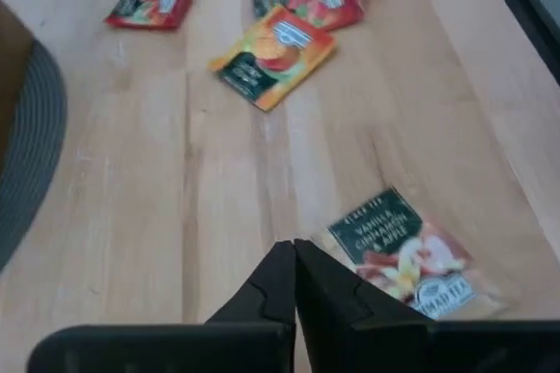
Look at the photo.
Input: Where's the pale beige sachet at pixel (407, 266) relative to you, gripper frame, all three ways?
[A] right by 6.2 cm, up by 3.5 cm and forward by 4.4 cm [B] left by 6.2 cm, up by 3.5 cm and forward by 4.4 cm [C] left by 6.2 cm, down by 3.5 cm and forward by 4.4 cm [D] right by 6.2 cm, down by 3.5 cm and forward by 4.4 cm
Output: [D]
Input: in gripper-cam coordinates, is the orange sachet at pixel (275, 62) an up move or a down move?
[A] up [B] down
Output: [A]
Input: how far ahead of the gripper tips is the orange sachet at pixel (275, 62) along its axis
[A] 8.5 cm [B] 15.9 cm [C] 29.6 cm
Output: [B]
